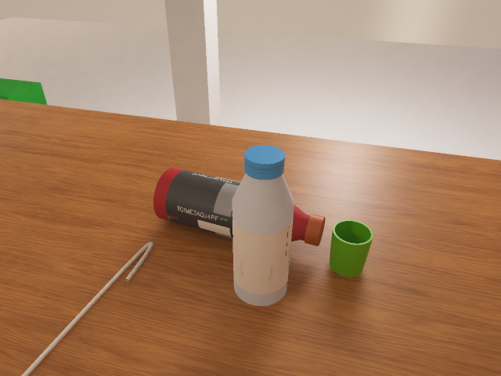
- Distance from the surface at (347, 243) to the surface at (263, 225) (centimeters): 10 cm
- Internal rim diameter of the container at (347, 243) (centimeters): 3 cm
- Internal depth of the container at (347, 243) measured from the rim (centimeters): 3 cm
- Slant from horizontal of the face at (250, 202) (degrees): 67°
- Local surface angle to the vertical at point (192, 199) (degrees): 39°
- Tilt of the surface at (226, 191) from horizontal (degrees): 18°
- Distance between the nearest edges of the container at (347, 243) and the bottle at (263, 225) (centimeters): 5 cm
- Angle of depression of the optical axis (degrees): 33°
